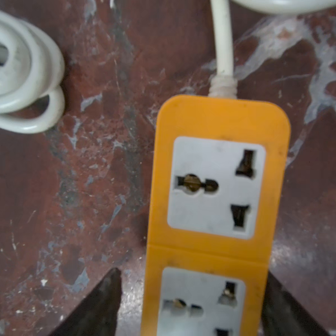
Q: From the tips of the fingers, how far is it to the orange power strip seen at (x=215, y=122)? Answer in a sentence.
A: Measured at the fingertips, my distance to the orange power strip seen at (x=215, y=122) is 7.2 cm.
